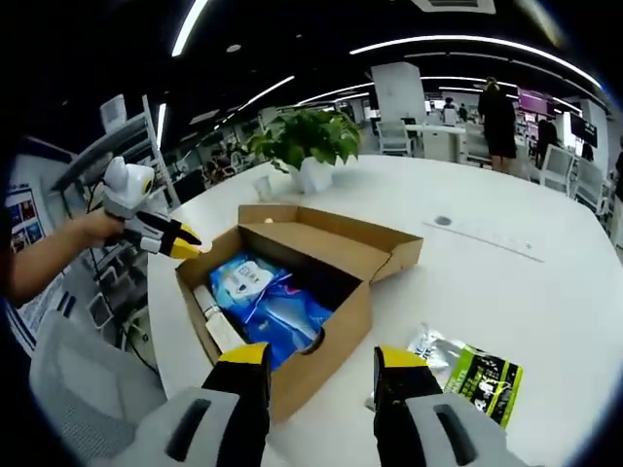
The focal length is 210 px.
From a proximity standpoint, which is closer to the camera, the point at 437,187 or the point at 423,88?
the point at 437,187

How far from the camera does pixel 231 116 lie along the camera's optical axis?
192.44 inches

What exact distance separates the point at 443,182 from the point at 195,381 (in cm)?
80.9

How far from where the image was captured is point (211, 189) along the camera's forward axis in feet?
4.541

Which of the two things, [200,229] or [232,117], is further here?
[232,117]

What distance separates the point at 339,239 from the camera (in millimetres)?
366

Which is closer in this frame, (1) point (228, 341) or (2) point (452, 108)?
(1) point (228, 341)

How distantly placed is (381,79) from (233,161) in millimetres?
4504

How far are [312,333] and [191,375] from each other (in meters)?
0.210

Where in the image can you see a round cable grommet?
(443, 221)

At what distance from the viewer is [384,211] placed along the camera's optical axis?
1.577 feet

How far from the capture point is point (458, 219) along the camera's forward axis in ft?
1.284

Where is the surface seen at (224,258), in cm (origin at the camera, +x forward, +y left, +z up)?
(36.7, 18.6, -1.6)

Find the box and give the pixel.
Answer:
(324, 343)

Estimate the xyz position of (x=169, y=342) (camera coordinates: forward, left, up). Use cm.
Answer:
(26.9, 27.2, -16.7)

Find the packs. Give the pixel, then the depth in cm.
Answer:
(263, 292), 25.8 cm

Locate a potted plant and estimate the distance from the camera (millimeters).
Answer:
(307, 141), 555 millimeters

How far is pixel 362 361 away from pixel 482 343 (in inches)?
6.00

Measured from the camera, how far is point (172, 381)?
204 mm

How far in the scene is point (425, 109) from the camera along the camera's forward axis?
3.766 meters

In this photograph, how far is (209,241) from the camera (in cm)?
57.0
